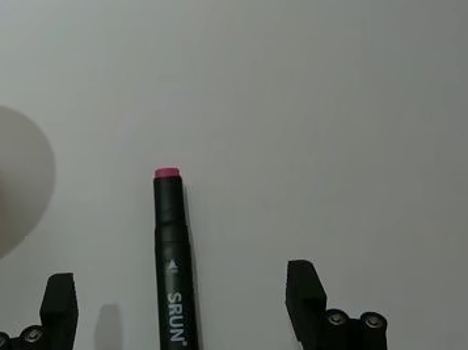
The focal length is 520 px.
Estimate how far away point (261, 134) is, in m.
0.267
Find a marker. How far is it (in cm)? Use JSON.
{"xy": [173, 254], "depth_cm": 22.1}
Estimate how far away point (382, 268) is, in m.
0.230
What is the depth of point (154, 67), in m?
0.291
